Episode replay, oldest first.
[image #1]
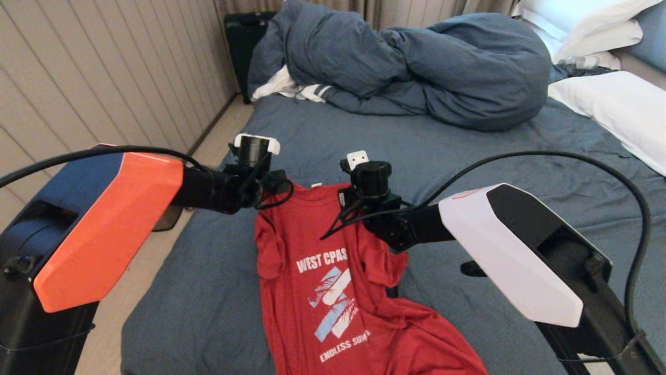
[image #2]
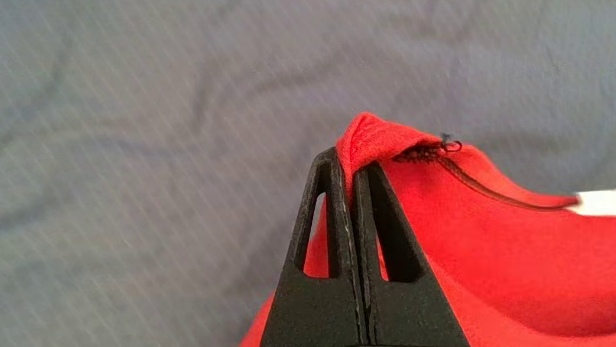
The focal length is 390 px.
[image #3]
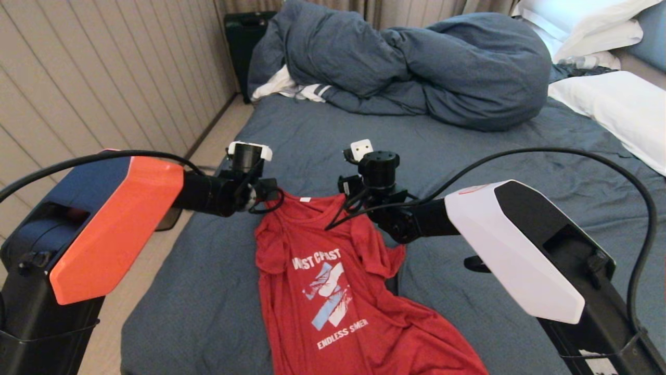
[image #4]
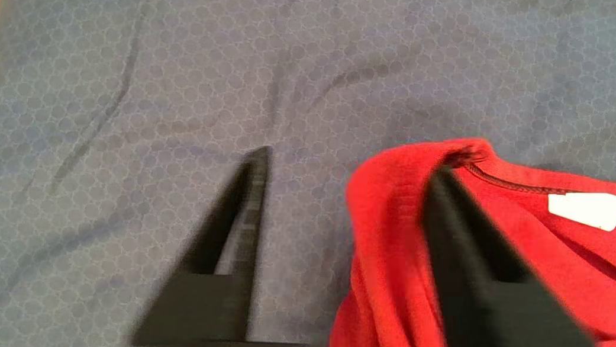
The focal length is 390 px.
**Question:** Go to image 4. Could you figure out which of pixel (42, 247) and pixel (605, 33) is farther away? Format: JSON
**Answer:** {"answer": "pixel (605, 33)"}

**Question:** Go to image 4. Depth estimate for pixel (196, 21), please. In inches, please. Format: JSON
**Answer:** {"answer_in": 7.3}

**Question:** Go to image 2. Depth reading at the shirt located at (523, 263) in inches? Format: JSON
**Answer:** {"answer_in": 8.0}

